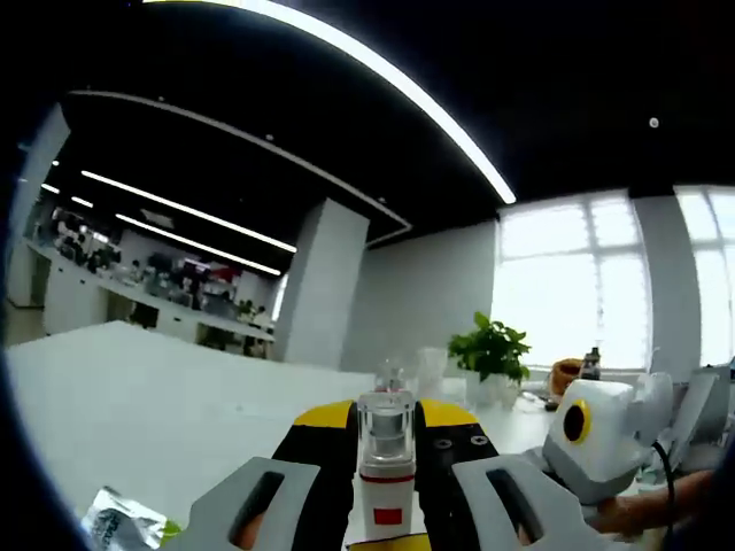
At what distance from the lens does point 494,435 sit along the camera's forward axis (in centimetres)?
45.7

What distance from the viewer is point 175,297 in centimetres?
299.2

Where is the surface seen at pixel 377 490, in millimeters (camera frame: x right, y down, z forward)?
(-1, 105, 96)

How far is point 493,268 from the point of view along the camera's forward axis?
96.79 inches

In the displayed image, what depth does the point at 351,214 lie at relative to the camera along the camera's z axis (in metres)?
3.17

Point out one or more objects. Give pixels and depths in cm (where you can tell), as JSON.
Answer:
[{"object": "crumpled foil packet", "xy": [121, 522]}, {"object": "white pump bottle", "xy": [385, 471], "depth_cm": 9.6}, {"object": "potted green plant", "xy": [492, 350], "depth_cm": 84.4}, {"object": "table", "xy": [149, 390]}]

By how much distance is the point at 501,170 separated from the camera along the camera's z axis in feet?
6.69

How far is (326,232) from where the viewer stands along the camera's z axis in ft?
9.61

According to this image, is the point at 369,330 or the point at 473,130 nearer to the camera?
the point at 473,130

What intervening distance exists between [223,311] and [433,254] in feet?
10.32

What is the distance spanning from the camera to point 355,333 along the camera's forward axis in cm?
399.2

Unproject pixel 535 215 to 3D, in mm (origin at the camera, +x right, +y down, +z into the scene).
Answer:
(1733, -834, 2209)

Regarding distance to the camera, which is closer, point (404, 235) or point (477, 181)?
point (477, 181)

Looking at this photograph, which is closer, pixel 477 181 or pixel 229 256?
pixel 477 181

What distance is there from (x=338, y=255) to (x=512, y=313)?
84.16 inches

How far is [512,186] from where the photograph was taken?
218.9cm

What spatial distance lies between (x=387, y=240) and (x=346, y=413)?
4173 millimetres

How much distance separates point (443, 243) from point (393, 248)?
103.7 centimetres
